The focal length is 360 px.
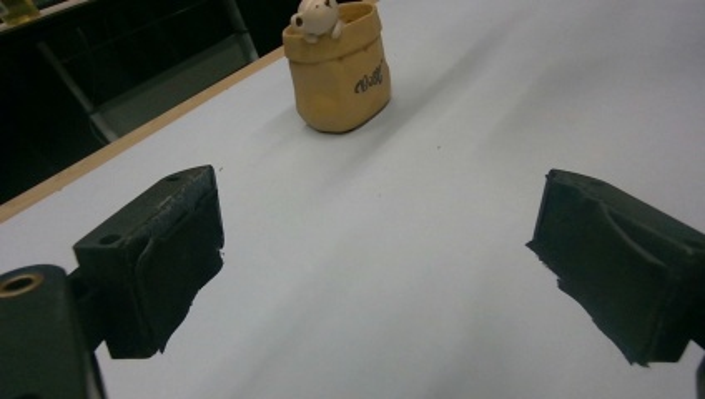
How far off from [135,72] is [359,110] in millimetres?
1578

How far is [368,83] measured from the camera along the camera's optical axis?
28.0cm

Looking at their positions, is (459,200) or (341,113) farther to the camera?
(341,113)

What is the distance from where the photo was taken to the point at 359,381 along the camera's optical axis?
14.7cm

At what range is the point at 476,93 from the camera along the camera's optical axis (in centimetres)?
29.5

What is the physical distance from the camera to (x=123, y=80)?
146.8cm

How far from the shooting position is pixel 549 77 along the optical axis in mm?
290

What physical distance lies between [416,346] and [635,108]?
219 mm

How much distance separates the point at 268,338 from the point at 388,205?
101 mm

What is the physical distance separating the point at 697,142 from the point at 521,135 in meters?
0.091

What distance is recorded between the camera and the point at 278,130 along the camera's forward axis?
32.7 cm

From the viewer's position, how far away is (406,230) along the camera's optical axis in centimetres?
20.4

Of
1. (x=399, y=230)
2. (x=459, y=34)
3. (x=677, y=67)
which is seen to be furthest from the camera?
(x=459, y=34)

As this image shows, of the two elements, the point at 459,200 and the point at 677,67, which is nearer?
the point at 459,200

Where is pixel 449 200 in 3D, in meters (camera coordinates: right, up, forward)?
(0.059, -0.001, 0.213)

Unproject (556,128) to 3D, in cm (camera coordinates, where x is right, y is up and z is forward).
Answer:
(13.8, 4.7, 24.0)

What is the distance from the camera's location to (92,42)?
1363 millimetres

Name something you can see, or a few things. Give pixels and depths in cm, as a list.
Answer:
- cup [338,70]: 26.3 cm
